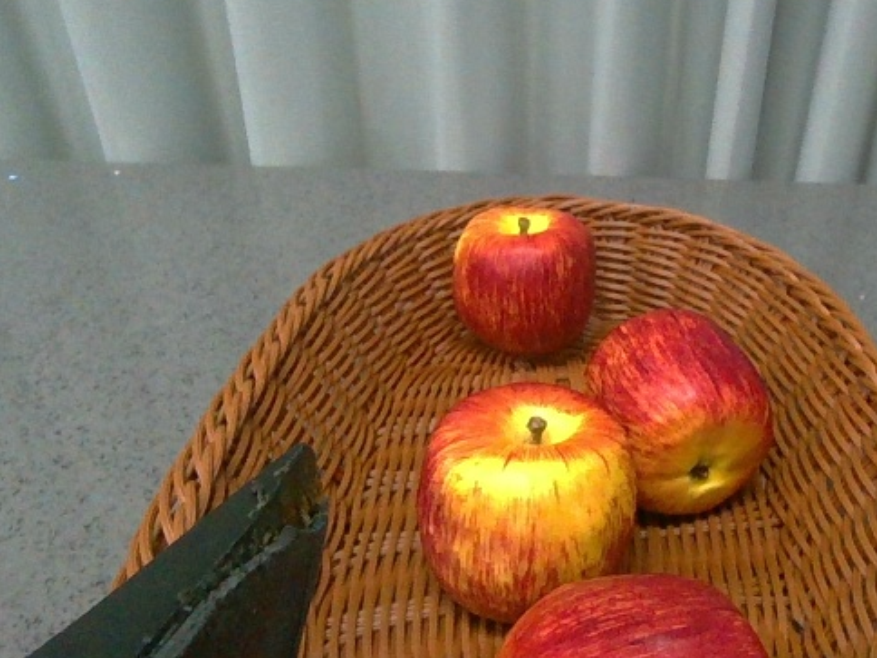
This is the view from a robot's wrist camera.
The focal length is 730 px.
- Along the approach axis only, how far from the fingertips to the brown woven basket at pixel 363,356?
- Moving straight along its axis, the tool tip reaches the level of the brown woven basket at pixel 363,356 after 0.196 m.
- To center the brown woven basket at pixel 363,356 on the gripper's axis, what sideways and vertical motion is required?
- Aligning the claw with the brown woven basket at pixel 363,356 in the end effector's frame takes 0.092 m to the left and 0.116 m down.
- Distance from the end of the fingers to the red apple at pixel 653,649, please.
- The gap from the gripper tips to the red apple at pixel 653,649 is around 0.077 m.
